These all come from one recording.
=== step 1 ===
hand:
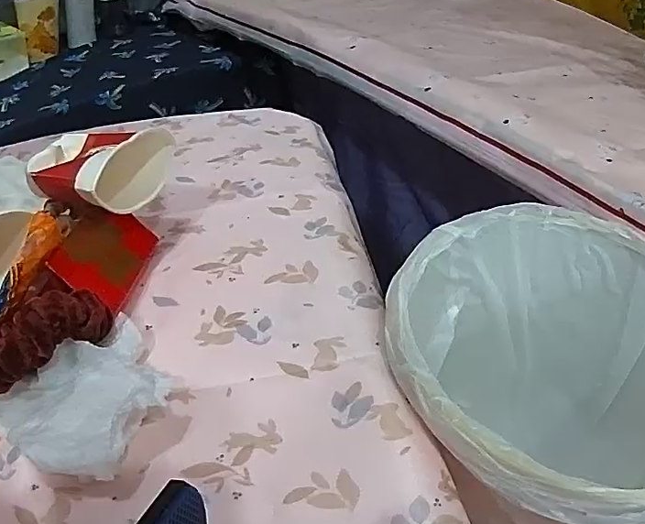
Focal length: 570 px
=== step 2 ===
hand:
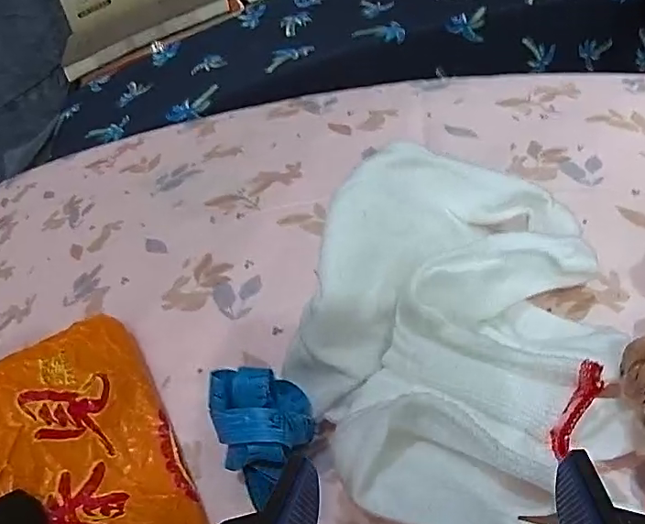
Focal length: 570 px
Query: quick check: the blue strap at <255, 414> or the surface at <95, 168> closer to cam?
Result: blue strap at <255, 414>
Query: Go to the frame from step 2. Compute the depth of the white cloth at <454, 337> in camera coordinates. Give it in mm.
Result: 161
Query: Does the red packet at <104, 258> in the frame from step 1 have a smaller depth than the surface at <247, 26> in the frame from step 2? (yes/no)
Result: Yes
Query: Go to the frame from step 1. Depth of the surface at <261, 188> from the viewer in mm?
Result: 457
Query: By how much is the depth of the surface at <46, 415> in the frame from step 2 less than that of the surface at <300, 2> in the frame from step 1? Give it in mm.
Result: 755
